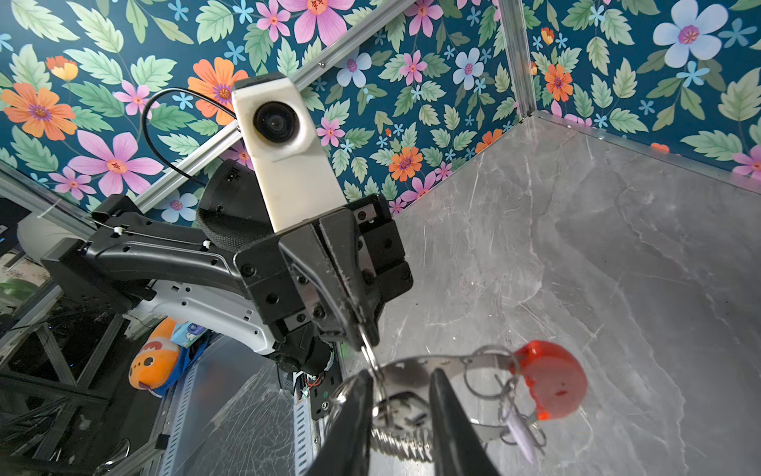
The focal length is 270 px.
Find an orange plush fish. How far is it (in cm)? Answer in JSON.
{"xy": [154, 362], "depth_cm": 71.3}
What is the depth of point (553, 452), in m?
0.33
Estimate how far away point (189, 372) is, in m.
0.77
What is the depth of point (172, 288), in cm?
34.4
